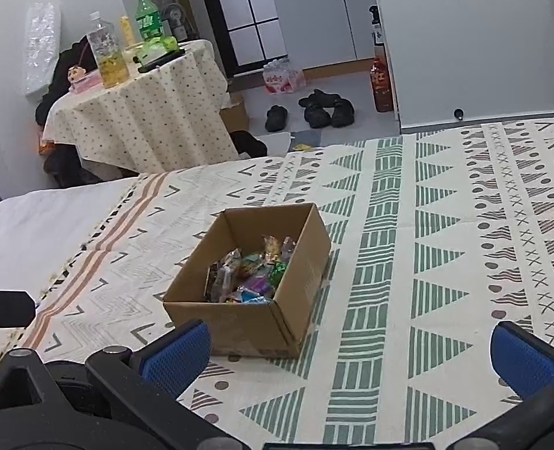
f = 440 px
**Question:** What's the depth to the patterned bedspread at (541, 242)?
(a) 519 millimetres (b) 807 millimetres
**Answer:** a

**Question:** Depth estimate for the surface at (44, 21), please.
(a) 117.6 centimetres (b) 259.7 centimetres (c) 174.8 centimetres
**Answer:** c

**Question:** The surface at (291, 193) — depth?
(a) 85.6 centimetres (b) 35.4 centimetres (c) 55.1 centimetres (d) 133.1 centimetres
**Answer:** a

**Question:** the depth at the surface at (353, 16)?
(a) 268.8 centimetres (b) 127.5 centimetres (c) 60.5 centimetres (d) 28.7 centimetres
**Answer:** a

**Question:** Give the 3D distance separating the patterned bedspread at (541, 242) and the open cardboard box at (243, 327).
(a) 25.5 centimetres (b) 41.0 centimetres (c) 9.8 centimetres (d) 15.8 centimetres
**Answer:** b

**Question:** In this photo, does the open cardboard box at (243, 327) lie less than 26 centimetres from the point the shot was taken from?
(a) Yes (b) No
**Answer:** b

